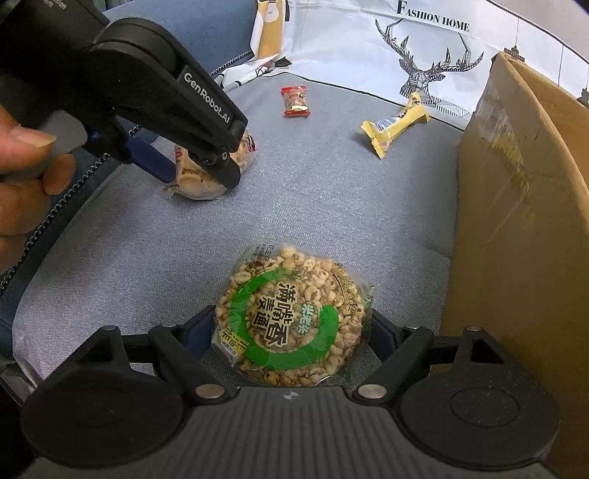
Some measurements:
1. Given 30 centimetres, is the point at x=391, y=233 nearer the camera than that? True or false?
true
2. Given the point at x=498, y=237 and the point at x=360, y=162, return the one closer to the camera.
The point at x=498, y=237 is closer to the camera.
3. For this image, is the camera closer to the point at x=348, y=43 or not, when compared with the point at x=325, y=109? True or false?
false
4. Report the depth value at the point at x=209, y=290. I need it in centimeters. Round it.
Estimated at 18 centimetres.
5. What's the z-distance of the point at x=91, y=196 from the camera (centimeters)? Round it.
Estimated at 21 centimetres.
